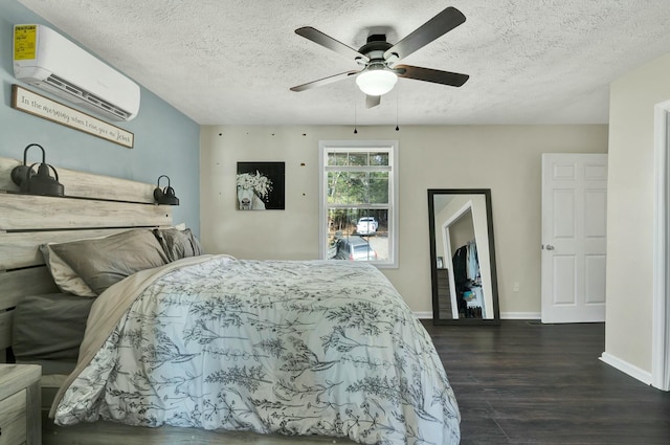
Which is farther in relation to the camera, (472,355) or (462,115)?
(462,115)

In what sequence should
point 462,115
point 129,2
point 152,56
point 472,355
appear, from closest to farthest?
point 129,2, point 152,56, point 472,355, point 462,115

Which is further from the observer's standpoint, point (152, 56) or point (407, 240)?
point (407, 240)

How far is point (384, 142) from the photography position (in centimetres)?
418

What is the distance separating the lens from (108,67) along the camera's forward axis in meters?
2.32

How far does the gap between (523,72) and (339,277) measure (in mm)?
2244

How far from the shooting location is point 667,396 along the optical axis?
2.34 m

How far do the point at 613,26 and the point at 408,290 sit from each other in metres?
3.07

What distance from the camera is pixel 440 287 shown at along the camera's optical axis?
405 cm

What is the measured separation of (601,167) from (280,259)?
404 centimetres

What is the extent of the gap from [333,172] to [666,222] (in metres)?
3.15

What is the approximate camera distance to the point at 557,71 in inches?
105

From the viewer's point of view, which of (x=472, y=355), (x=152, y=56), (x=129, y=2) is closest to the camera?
(x=129, y=2)

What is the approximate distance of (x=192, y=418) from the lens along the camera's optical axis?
5.35 feet

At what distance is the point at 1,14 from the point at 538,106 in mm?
4275

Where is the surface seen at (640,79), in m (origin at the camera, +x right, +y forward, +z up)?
(2.44, 2.63, 1.14)

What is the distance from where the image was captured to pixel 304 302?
168 cm

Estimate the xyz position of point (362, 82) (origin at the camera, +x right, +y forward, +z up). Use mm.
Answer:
(172, 2053, 872)

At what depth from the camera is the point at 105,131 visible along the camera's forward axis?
2.48m

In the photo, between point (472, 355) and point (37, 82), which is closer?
point (37, 82)

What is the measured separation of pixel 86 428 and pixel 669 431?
3241mm

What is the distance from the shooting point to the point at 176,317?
1.67m

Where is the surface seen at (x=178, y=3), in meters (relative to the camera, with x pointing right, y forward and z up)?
(-0.88, 1.85, 1.23)
